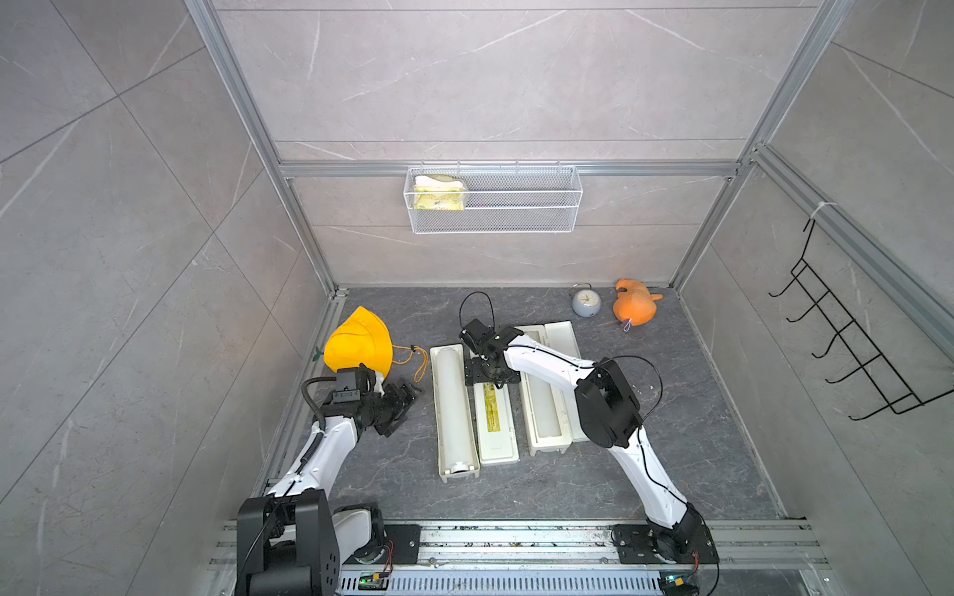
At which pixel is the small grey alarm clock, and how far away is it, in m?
(586, 302), 1.132 m
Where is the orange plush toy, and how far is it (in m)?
(636, 304), 1.077 m
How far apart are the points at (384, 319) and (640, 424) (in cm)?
80.3
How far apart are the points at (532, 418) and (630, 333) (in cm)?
45.4
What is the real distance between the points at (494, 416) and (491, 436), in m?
0.050
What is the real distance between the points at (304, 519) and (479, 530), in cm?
47.4
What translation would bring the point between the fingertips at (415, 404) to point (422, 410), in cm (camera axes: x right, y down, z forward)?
0.4, 3.5, 7.1
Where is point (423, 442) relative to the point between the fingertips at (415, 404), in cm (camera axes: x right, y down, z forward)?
1.5, 10.1, 2.0
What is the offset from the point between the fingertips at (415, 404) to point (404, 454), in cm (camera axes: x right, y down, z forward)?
-2.7, 12.2, 0.1
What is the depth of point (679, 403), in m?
0.961
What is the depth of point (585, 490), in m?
0.825
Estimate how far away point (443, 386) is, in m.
0.927
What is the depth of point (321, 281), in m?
1.219
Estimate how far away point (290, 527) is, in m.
0.448
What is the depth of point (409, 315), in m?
1.158
